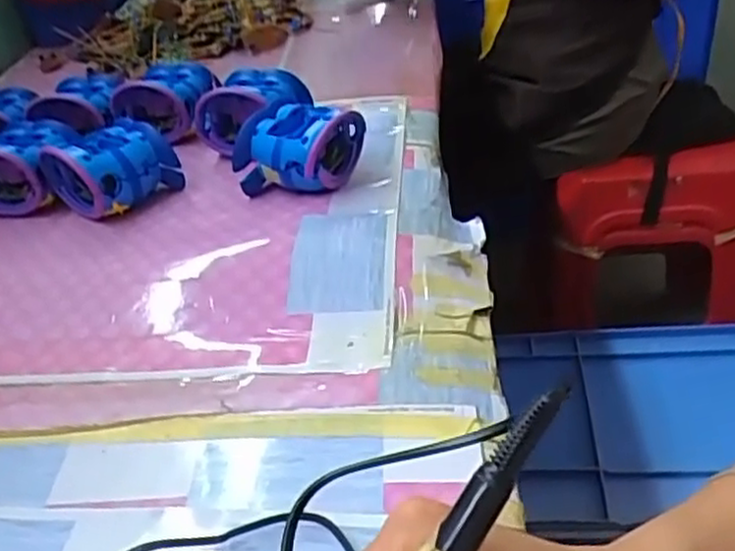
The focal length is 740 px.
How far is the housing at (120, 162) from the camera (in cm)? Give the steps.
Edges: (52, 190), (171, 147)
True size ≈ 10.9 cm
Size in pixels = √((171 - 52)² + (190 - 147)²) = 127 px
Depth = focal length × true size / size in pixels = 740 × 10.9 / 127 = 63.5 cm
